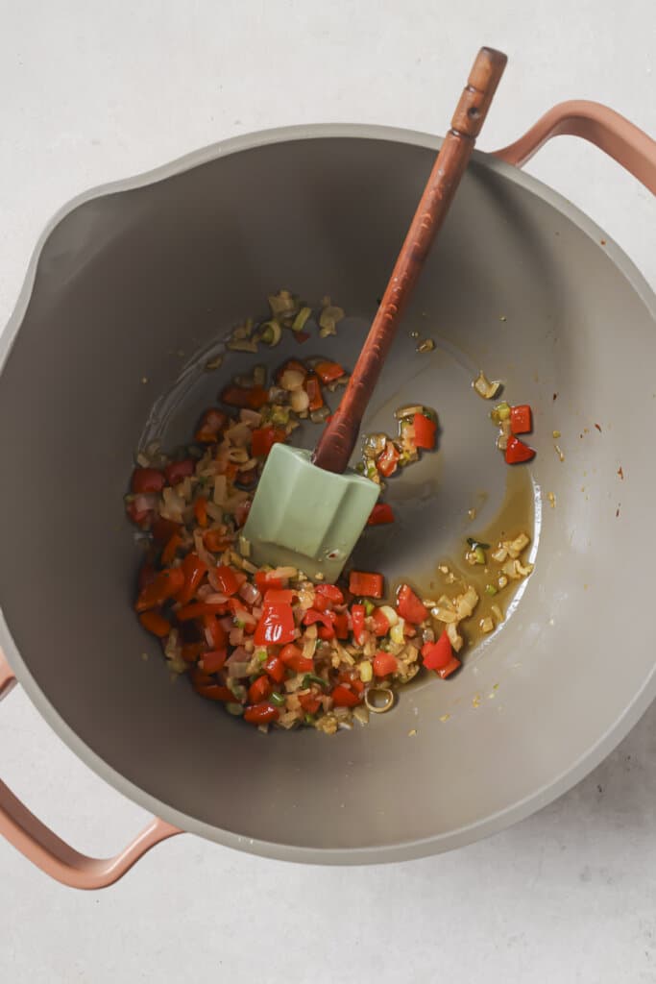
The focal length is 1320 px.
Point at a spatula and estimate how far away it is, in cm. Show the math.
Location: (321, 481)
Opposite edges: (285, 564), (498, 52)
Size in the image = sqrt((498 - 285)^2 + (564 - 52)^2) = 555 px
Actual size ≈ 22.9 cm
Distance = focal length * actual size / size in the image = 1320 * 22.9 / 555 = 54.5 cm
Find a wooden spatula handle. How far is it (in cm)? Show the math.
Location: (410, 258)
Opposite edges: (328, 470), (496, 51)
Size in the image = sqrt((496 - 328)^2 + (470 - 51)^2) = 451 px
Actual size ≈ 17.2 cm
Distance = focal length * actual size / size in the image = 1320 * 17.2 / 451 = 50.3 cm
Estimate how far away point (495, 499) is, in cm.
59.3
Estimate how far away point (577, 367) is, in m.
0.559
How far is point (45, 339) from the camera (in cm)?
52.2
